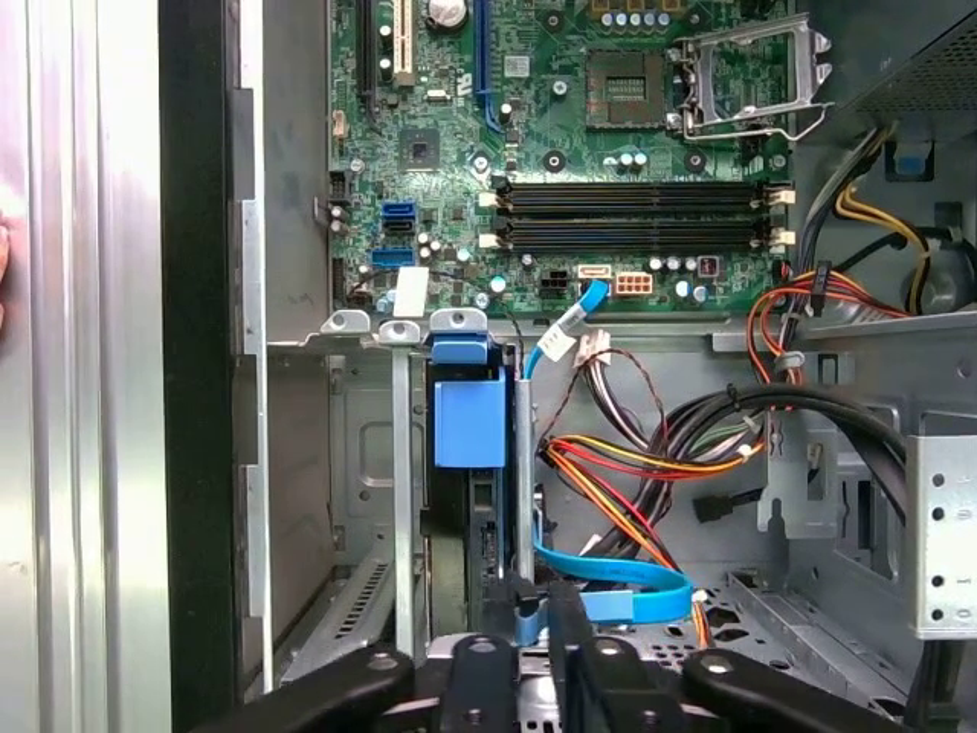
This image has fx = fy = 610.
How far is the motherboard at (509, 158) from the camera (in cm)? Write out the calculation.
Real size ≈ 24.4 cm
Opposite edges: (330, 158), (789, 158)
Apparent size = 789 - 330 = 459 px
Depth = focal length · real size / apparent size = 610 · 24.4 / 459 = 32.4 cm
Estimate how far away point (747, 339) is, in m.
0.306
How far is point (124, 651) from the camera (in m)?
0.347
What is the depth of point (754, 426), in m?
0.297
